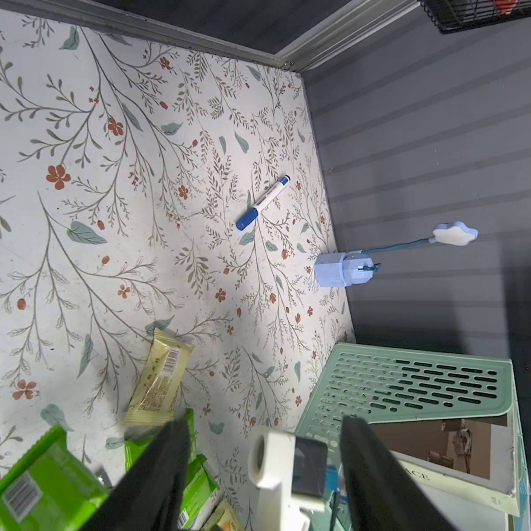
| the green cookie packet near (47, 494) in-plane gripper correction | left by 12.3 centimeters, down by 10.0 centimeters |
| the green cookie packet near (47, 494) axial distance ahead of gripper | 3.5 centimeters |
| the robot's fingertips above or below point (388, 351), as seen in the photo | below |
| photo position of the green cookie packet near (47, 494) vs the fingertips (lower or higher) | lower |
